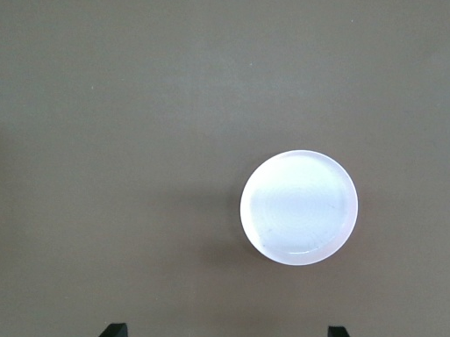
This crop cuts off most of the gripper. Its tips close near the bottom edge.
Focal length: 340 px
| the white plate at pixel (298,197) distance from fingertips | 0.40 meters. |
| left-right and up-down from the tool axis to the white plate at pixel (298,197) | Right 0.09 meters and up 0.04 meters. |
